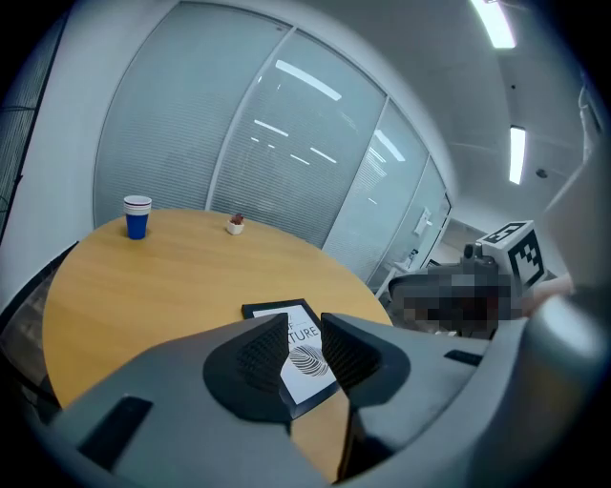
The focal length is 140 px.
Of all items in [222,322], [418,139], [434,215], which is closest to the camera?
[222,322]

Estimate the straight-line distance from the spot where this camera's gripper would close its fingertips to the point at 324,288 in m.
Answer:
0.365

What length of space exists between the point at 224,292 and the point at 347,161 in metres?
1.369

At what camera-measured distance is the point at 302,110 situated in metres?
0.866

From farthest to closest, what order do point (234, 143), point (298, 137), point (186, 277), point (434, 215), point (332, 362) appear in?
point (434, 215) > point (298, 137) > point (234, 143) > point (186, 277) > point (332, 362)

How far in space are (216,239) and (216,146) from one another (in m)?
0.793

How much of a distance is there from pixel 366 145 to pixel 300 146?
0.681 m

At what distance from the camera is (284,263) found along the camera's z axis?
20.21 inches

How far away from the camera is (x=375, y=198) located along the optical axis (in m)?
1.484

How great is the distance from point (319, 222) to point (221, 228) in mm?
942

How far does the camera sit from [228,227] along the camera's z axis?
54.4 centimetres

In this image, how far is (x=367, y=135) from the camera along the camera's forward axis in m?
1.130

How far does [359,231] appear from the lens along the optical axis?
1.594 meters

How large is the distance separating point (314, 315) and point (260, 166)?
105.1cm

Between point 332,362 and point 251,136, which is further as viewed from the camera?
point 251,136

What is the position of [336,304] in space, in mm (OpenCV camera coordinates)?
(90, 176, 394)

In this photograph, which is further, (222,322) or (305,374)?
(222,322)

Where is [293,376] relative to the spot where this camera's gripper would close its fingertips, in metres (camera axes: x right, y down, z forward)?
(-0.025, 0.141, 0.055)

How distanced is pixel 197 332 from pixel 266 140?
115.5 cm

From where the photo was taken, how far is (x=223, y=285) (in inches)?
11.36

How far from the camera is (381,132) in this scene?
115.9cm

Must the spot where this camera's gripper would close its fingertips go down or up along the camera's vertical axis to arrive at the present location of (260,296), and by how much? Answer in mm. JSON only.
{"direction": "down", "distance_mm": 67}

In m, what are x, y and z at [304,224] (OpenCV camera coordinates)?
(-0.014, -0.180, 1.310)

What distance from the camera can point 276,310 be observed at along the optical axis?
0.279 m

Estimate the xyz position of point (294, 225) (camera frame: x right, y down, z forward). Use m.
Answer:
(-0.099, -0.167, 1.280)

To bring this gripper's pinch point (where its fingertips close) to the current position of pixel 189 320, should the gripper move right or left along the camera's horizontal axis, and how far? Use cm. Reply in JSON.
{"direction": "left", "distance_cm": 19.5}

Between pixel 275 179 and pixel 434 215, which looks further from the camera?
pixel 434 215
